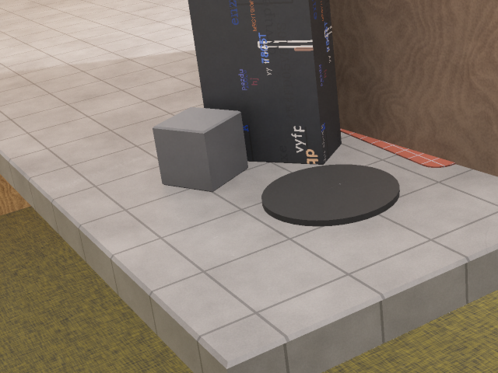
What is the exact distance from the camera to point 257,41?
1.870 feet

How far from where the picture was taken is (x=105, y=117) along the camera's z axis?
75.9cm

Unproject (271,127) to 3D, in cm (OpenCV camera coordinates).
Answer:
(1.6, -4.2, 59.2)

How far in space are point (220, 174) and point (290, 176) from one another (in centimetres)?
4.8

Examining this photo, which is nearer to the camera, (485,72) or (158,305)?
(158,305)

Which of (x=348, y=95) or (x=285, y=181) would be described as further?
(x=348, y=95)

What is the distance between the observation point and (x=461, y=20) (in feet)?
1.696

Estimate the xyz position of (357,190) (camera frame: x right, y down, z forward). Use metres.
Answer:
(0.069, 0.003, 0.530)

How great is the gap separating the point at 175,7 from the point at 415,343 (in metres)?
0.719

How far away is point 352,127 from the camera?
63.8 cm

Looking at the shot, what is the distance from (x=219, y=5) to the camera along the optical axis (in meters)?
0.570

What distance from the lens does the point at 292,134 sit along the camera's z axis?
58.8cm

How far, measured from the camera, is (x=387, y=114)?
1.973 feet

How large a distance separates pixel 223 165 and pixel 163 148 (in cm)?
4.3

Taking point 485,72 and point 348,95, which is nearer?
point 485,72

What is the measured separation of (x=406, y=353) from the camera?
1.458 meters

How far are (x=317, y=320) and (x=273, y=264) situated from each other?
0.065m
